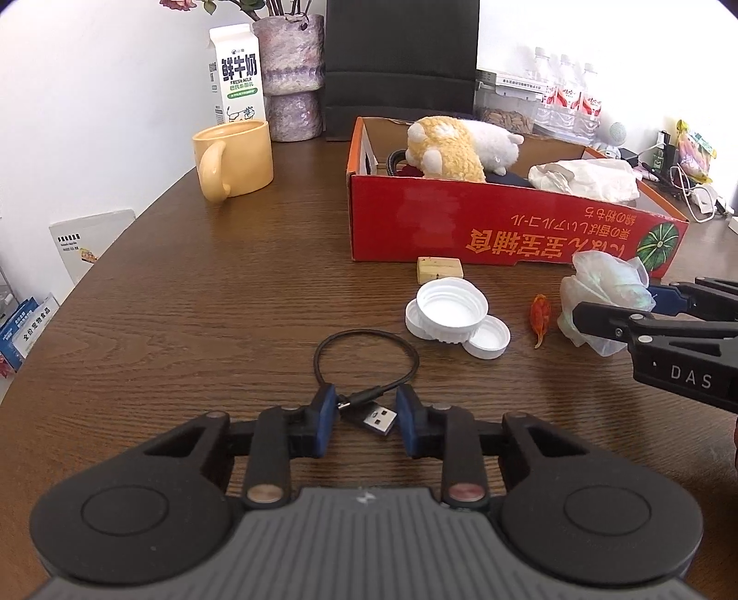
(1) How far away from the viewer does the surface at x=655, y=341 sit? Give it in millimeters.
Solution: 109 millimeters
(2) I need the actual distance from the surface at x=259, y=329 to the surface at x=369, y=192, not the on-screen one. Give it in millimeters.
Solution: 114 millimeters
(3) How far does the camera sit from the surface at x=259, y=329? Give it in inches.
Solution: 8.2 inches
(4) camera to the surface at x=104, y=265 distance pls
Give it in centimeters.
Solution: 27.2 centimeters
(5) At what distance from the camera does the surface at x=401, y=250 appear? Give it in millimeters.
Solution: 253 millimeters
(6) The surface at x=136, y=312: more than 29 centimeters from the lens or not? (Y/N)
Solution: N
